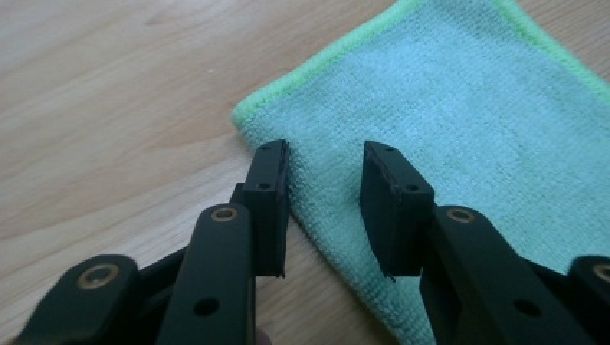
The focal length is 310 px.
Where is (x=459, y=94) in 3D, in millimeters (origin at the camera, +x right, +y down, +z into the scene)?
(58, -30, 117)

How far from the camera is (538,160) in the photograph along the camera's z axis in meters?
0.11

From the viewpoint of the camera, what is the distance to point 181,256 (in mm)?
71

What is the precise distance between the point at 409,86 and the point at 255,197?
7.6cm

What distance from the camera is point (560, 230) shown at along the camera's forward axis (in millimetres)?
100

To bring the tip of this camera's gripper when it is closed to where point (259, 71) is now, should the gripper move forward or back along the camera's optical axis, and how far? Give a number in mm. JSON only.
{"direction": "forward", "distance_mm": 18}

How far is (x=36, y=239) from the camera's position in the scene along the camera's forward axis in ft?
0.35

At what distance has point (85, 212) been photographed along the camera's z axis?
11.1 cm

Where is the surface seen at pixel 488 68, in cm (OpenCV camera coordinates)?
(7.2, -4.1, 12.2)

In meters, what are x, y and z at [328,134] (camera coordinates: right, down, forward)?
(0.008, -0.013, 0.108)

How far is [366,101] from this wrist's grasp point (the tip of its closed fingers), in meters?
0.03

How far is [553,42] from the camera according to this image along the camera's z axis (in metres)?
0.13

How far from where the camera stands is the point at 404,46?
12.4 centimetres

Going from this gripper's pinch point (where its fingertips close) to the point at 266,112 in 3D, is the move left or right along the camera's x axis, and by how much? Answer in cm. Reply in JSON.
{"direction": "left", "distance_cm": 2.3}

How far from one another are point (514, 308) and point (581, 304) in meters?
0.02

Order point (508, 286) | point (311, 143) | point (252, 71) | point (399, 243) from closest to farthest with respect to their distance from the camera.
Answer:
point (508, 286) → point (399, 243) → point (311, 143) → point (252, 71)

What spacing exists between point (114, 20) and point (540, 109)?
17.8 cm

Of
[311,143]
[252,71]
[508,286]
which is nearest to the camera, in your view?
[508,286]

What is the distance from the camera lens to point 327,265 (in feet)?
0.34

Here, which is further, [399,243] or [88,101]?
[88,101]

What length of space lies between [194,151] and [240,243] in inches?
2.61

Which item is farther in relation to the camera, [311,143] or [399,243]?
[311,143]

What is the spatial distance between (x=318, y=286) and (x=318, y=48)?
9.6 centimetres

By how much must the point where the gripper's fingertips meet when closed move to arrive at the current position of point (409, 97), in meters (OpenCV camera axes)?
(0.029, -0.030, 0.004)

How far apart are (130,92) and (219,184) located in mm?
55

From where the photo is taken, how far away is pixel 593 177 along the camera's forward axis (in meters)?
0.10
